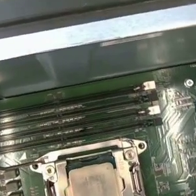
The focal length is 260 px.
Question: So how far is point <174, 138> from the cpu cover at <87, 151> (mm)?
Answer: Just about 77mm.

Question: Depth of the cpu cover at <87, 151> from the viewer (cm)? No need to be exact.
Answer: It's roughly 22cm from the lens.

